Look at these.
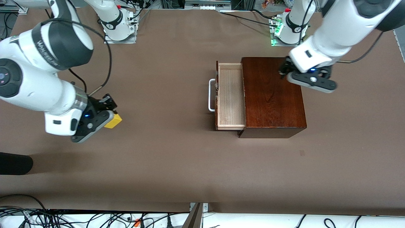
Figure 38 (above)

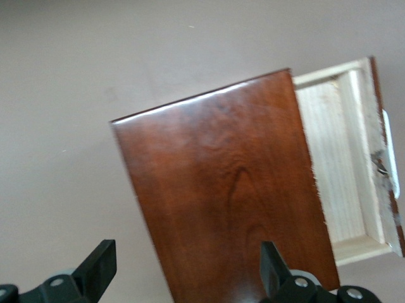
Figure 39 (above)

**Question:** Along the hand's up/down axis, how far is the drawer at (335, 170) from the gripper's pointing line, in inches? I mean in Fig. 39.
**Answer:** up: 0.3in

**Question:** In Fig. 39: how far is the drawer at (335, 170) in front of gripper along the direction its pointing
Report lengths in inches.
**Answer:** approximately 11.0in

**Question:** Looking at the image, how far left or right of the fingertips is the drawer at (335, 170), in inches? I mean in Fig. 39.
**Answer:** right: 9.7in

